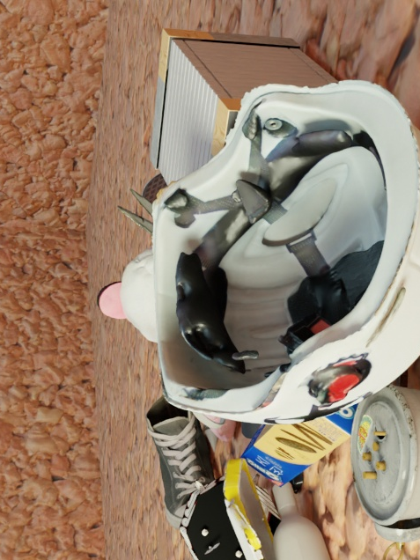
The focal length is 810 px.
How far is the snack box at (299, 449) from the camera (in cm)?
77.2
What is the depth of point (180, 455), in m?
1.163
